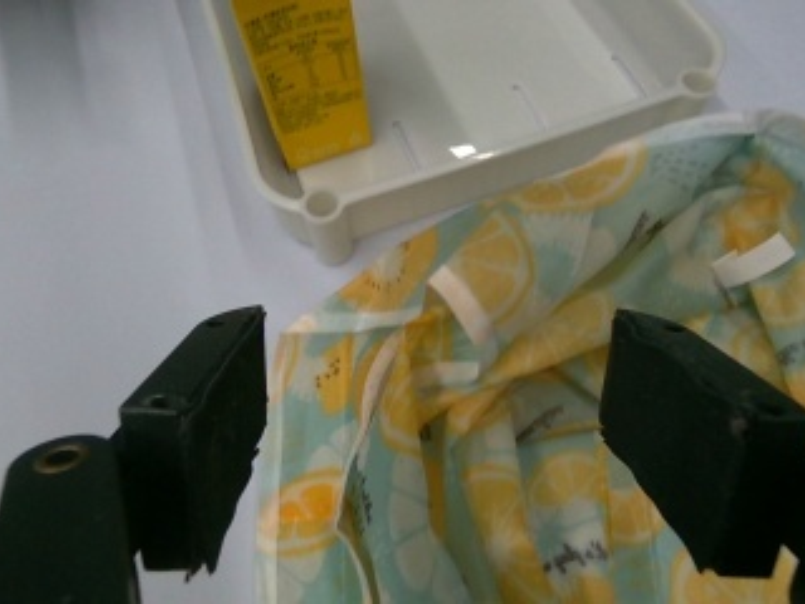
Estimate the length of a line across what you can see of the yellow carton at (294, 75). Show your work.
Physical size ≈ 4.0 cm
Edge pixels: (260, 86), (357, 58)
Size in the image = √((357 - 260)² + (86 - 58)²) = 101 px
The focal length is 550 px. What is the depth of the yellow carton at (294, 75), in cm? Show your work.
Distance from the camera = focal length × physical size / size in the image = 550 × 4.0 / 101 = 21.8 cm
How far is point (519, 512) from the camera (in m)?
0.152
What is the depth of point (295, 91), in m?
0.220
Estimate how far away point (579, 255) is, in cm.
16.0
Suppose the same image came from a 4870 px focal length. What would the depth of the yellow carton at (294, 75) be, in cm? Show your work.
Distance from the camera = focal length × physical size / size in the image = 4870 × 4.0 / 101 = 192.9 cm
